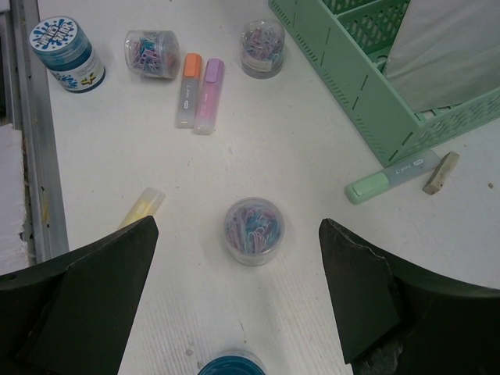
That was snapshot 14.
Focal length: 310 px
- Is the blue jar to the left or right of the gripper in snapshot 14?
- left
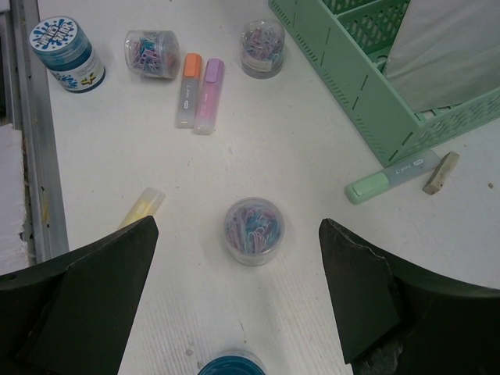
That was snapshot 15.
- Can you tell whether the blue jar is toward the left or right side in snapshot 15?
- left
